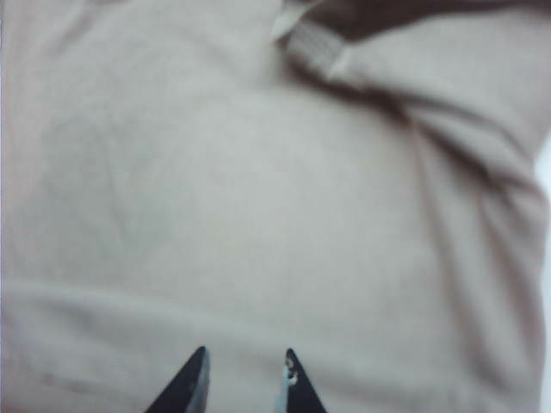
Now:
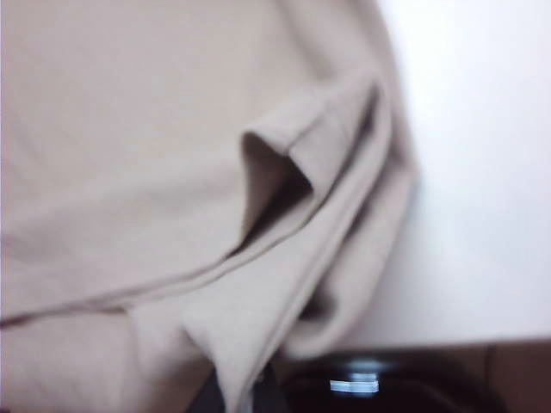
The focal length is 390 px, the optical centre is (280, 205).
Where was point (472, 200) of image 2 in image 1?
out of view
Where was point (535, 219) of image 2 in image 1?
out of view
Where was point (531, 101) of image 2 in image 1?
out of view
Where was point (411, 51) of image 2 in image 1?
out of view
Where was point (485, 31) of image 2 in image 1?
out of view
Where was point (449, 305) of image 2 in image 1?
out of view
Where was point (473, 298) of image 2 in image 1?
out of view
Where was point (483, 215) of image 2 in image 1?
out of view
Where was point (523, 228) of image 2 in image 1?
out of view
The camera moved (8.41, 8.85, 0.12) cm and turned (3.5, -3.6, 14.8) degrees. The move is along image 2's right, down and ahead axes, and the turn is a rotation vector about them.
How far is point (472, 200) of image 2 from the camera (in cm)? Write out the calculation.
Same point in image 1: out of view, so can't triangulate
Depth ≈ 12.9 cm
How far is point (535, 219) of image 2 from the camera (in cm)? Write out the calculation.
Same point in image 1: out of view, so can't triangulate
Depth ≈ 12.0 cm
